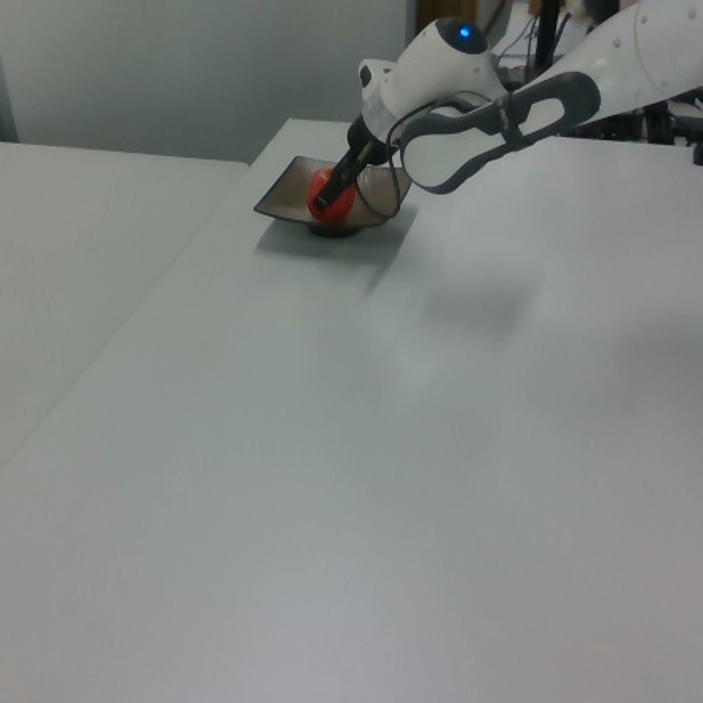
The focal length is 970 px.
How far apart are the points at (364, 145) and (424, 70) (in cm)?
16.3
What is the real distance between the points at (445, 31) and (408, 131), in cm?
13.0
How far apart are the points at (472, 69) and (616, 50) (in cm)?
20.2
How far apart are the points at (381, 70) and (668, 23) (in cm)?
42.3
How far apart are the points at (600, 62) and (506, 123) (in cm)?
11.8
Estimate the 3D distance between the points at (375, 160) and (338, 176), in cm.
5.6
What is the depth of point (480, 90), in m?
1.229
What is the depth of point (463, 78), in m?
1.227
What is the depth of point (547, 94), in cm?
109.0
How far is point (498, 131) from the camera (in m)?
1.139
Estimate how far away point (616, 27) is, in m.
1.057
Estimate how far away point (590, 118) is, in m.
1.095
